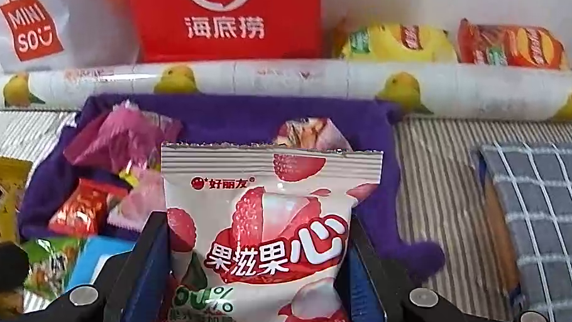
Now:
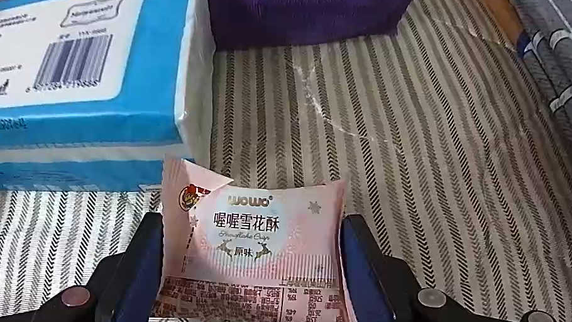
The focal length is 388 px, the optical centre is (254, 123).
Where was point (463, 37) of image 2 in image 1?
[471, 289]
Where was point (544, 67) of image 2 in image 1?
hidden
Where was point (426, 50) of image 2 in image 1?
hidden
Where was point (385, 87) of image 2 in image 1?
out of view
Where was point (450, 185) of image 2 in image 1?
out of view
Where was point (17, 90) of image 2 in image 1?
out of view
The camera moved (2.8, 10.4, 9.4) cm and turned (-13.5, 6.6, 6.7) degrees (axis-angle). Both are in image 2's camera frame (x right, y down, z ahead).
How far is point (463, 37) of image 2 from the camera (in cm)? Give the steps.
Same point in image 1: (471, 289)
Lens distortion: too large to triangulate
Depth ~ 21.3 cm
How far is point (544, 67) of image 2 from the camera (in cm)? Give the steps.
Same point in image 1: hidden, so can't triangulate
Depth ~ 17.9 cm
